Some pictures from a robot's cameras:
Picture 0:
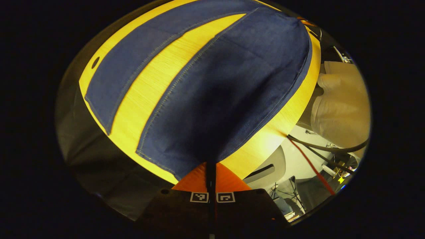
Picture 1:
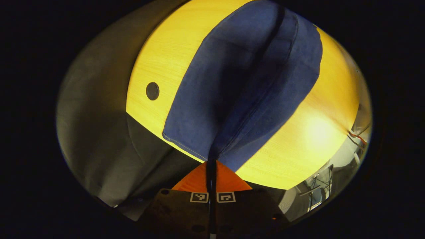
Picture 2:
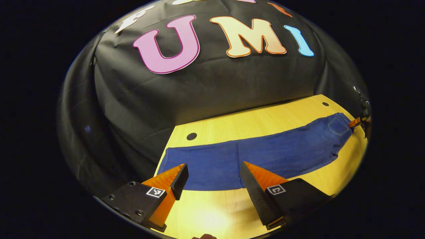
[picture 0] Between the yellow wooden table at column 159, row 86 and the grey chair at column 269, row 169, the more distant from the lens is the grey chair.
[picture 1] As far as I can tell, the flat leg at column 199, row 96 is 192 mm from the camera.
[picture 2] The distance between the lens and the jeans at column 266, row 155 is 288 mm.
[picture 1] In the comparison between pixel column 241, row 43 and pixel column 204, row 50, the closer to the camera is pixel column 241, row 43.
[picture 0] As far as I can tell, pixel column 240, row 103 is 159 mm from the camera.
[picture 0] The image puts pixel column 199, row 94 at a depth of 161 mm.
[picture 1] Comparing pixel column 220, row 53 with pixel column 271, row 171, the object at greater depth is pixel column 271, row 171.
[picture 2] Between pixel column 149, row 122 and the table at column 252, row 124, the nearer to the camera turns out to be the table at column 252, row 124.
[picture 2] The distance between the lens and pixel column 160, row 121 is 565 mm.
